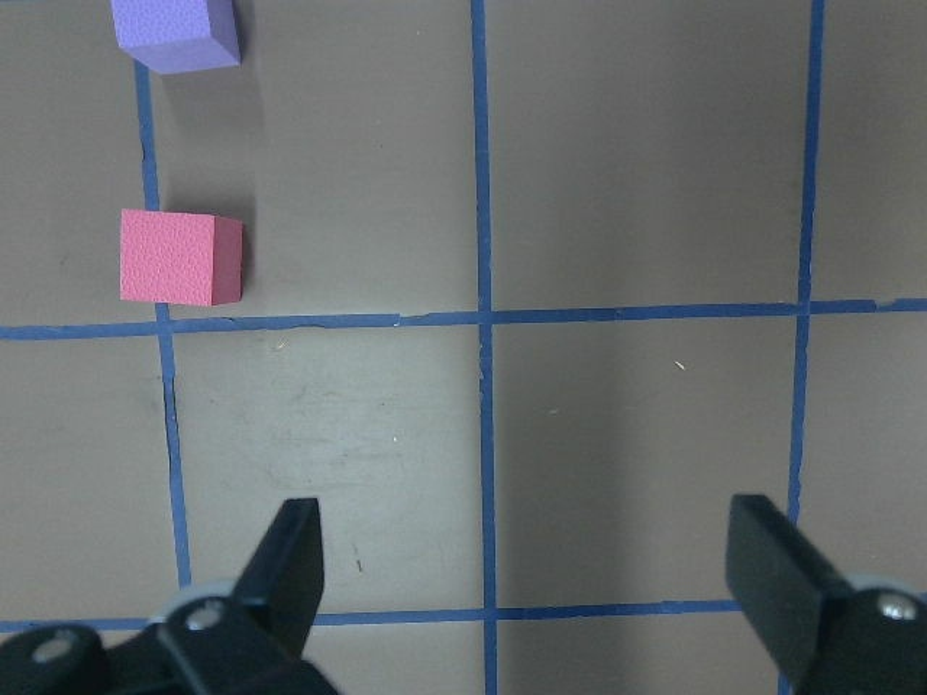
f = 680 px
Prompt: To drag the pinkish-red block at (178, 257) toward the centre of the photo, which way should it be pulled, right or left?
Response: right

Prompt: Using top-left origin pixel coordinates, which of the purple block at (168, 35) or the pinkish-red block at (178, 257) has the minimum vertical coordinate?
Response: the purple block

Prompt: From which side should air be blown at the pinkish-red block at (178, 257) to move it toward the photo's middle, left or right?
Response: left

